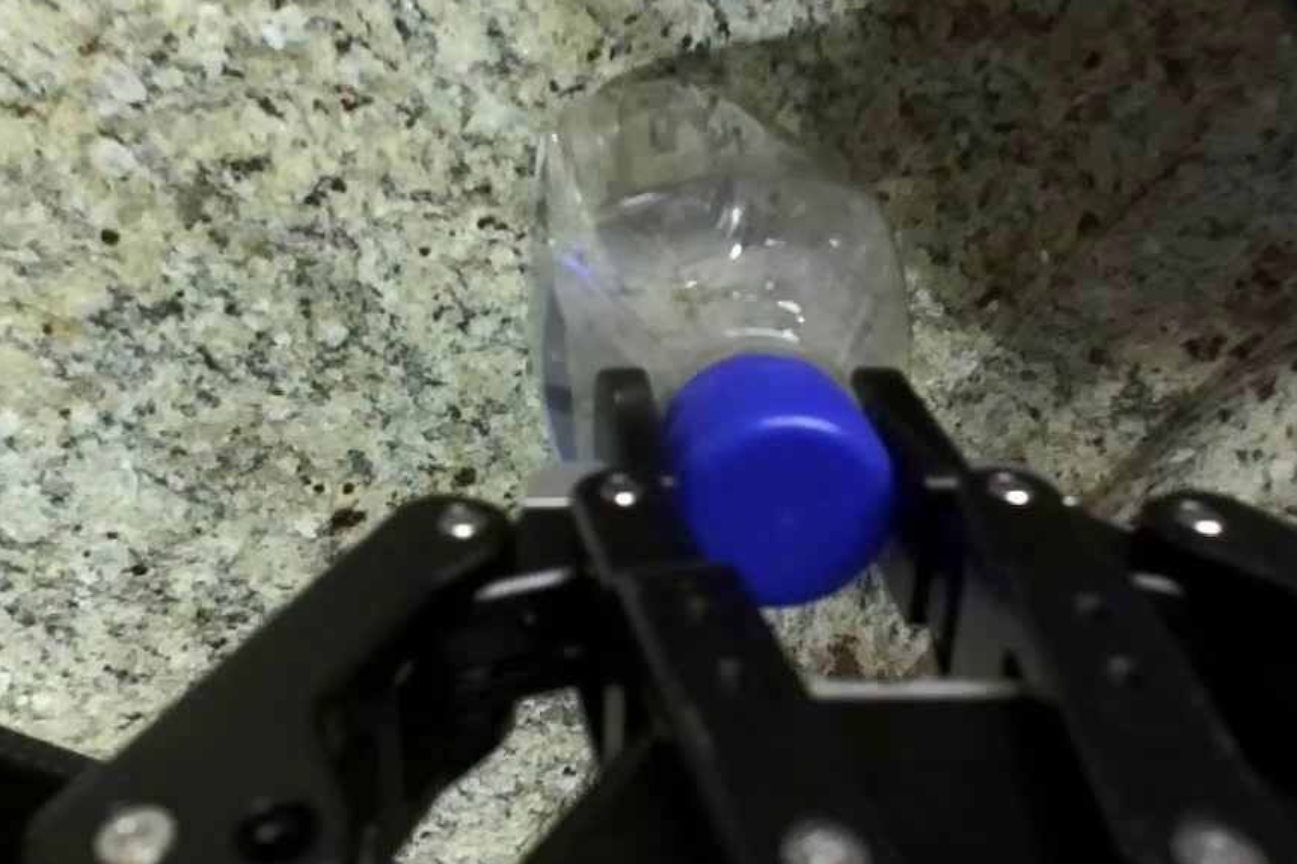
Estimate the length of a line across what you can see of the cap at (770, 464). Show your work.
Actual size ≈ 3.4 cm
Opposite edges: (700, 371), (854, 576)
Size in pixels = √((854 − 700)² + (576 − 371)²) = 256 px
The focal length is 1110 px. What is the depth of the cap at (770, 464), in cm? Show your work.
Distance = focal length × actual size / size in pixels = 1110 × 3.4 / 256 = 14.7 cm
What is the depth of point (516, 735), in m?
0.43
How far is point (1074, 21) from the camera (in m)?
0.35
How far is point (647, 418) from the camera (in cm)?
14.8
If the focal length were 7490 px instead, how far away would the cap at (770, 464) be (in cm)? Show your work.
Distance = focal length × actual size / size in pixels = 7490 × 3.4 / 256 = 99.5 cm
